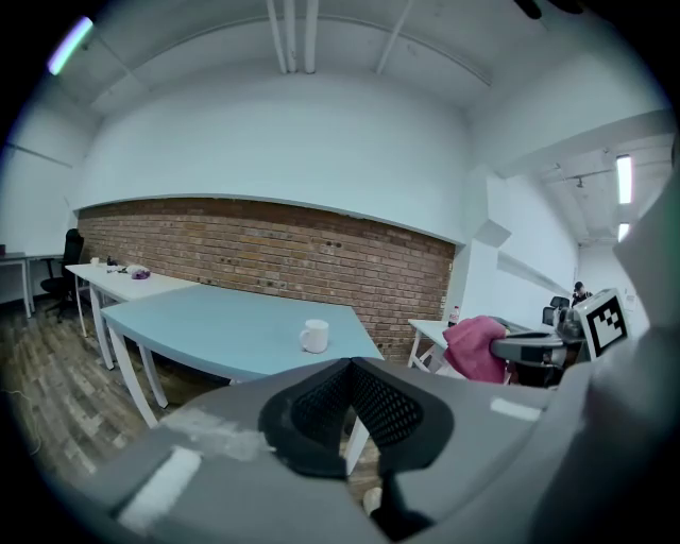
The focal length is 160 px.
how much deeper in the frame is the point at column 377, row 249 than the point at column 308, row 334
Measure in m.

Around 0.674 metres

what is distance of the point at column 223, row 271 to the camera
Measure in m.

Around 1.020 metres

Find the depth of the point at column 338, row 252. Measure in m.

Around 1.125 metres

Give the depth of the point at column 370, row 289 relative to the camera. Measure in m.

Around 1.179 metres

